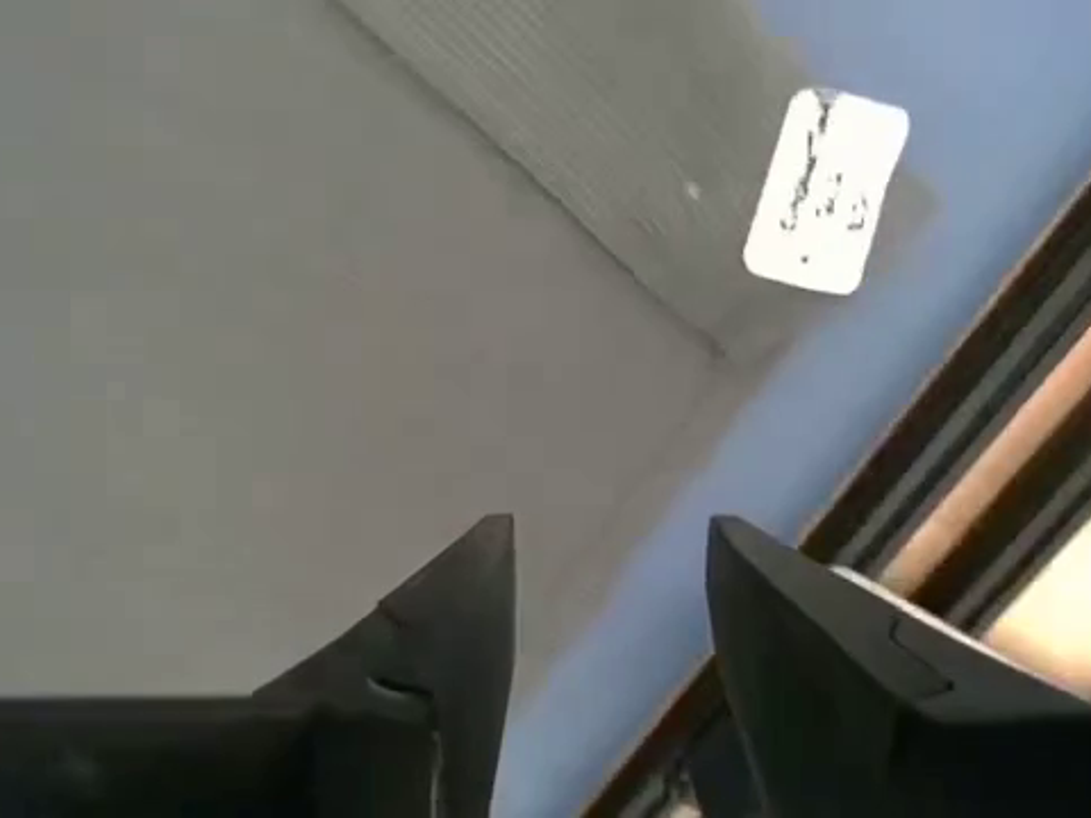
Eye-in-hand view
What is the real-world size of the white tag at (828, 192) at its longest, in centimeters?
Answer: around 5.8 centimeters
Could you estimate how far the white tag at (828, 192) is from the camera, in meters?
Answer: I'd say 0.230 meters.
